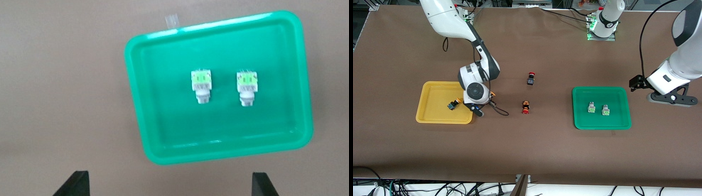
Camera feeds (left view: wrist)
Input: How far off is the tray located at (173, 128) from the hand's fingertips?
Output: 41 cm
